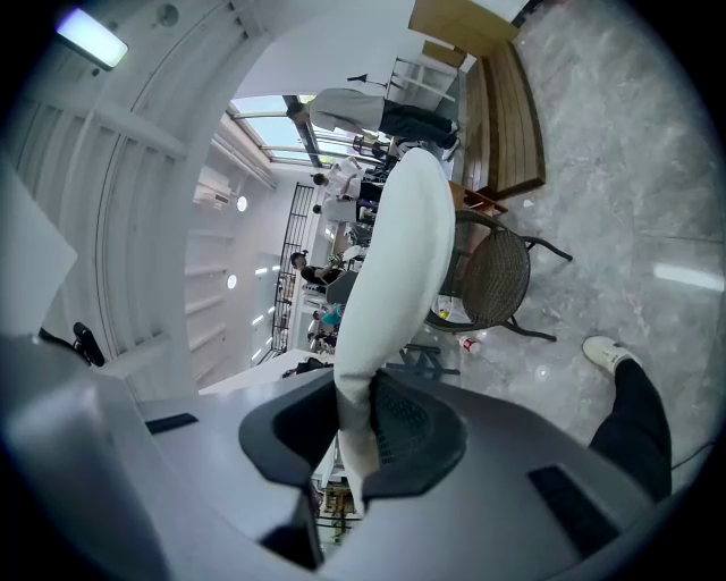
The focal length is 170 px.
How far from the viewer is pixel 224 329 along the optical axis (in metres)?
6.05

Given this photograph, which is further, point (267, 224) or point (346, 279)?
point (267, 224)

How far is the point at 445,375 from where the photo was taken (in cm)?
130.7

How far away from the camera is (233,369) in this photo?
6.46 meters

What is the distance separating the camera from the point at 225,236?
535.7 centimetres

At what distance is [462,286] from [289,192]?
7.93 meters

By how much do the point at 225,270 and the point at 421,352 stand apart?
24.538ft

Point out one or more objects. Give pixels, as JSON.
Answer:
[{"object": "white shoe", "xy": [608, 354]}, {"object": "cushion", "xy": [397, 262]}]

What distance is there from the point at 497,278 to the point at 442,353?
1074 mm

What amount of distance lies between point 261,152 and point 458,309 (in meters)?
7.49

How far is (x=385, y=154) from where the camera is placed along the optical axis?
2821mm

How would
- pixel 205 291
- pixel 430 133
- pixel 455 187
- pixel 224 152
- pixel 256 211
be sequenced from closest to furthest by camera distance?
pixel 455 187 → pixel 430 133 → pixel 224 152 → pixel 205 291 → pixel 256 211

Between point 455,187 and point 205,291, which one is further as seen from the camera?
point 205,291

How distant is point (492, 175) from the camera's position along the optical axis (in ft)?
3.03

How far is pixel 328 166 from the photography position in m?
5.34

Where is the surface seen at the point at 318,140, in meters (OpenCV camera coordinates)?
(-1.204, -4.101, 3.837)

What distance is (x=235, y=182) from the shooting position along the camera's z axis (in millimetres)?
4779

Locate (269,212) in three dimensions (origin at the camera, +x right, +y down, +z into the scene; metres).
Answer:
(-4.013, -3.259, 6.626)
